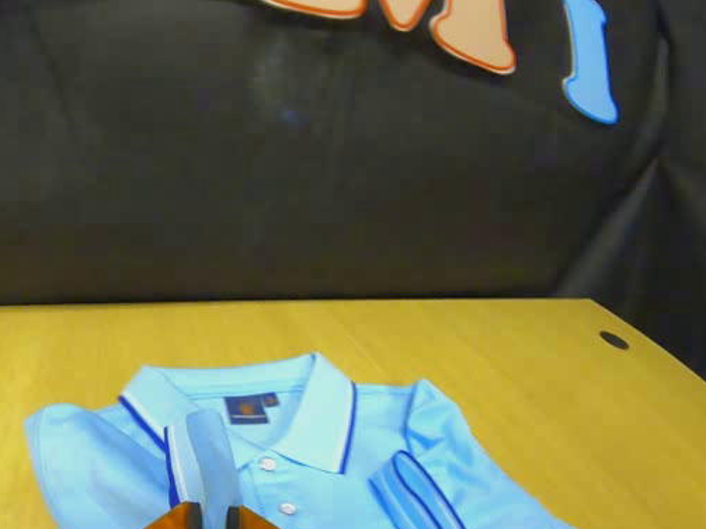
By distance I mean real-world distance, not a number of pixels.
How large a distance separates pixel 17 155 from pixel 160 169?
0.123m

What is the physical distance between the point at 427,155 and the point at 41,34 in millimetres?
369

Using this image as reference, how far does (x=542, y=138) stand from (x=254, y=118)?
1.141 feet

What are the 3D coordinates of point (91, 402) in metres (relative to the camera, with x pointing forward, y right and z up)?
(0.244, -0.168, -0.100)

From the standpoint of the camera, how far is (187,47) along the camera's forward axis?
0.309 meters

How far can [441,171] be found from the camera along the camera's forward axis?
460 millimetres

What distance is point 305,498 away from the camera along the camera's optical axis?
21.1 cm

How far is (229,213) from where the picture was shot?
0.389 m

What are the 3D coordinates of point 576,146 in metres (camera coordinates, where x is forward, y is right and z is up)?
(0.534, 0.310, 0.186)

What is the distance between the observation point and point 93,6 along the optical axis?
0.257 metres

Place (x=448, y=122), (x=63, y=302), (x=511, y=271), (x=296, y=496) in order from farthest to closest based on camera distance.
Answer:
(x=511, y=271), (x=448, y=122), (x=63, y=302), (x=296, y=496)

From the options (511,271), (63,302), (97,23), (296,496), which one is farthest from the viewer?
(511,271)

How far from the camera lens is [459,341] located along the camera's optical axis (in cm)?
43.0

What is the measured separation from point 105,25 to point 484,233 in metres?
0.452

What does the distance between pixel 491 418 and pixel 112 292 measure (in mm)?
351

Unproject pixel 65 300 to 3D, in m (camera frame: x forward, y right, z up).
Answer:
(0.353, -0.264, -0.032)

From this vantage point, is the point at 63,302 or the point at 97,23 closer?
the point at 97,23

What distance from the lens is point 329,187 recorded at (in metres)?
0.418

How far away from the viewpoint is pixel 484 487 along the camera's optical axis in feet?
0.759

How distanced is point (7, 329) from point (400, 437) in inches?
13.15

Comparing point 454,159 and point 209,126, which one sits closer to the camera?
point 209,126

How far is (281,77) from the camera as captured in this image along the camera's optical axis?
0.356 m

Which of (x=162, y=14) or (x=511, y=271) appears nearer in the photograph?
(x=162, y=14)
